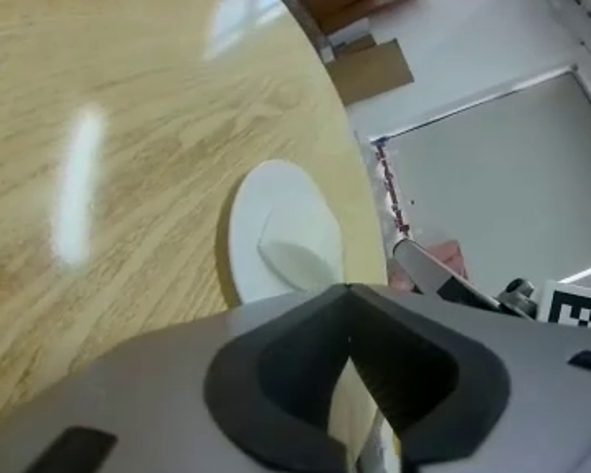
point (x=416, y=25) camera depth - 1.70 m
point (x=316, y=138) distance from viewpoint - 0.31 m
depth order point (x=413, y=50) vs point (x=342, y=63) - farther - point (x=342, y=63)
point (x=454, y=105) range from camera - 1.67 m
further back: point (x=558, y=9) or point (x=293, y=121) - point (x=558, y=9)
